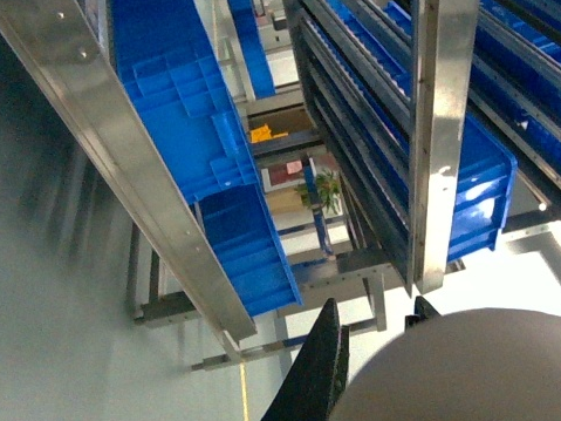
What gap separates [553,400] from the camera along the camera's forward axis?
6.1cm

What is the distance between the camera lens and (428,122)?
773 millimetres

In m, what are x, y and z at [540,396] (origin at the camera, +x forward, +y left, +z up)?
(0.062, -0.036, -0.026)

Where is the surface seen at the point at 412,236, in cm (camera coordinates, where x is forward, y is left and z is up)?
(100.0, -28.4, -5.7)

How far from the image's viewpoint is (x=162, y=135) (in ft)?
2.665

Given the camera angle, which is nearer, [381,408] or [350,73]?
[381,408]

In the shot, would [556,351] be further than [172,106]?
No

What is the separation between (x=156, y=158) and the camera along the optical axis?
2.383 ft

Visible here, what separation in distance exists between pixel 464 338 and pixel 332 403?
0.084 feet

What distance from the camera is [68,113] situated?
0.664 meters

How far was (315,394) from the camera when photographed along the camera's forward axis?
8.2cm

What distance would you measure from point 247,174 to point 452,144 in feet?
1.264

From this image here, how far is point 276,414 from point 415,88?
74.7 cm

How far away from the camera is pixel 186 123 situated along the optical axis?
80.8cm

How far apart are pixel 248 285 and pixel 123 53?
79.0 centimetres

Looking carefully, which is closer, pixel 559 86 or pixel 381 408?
pixel 381 408

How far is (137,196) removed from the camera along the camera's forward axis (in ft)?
2.636
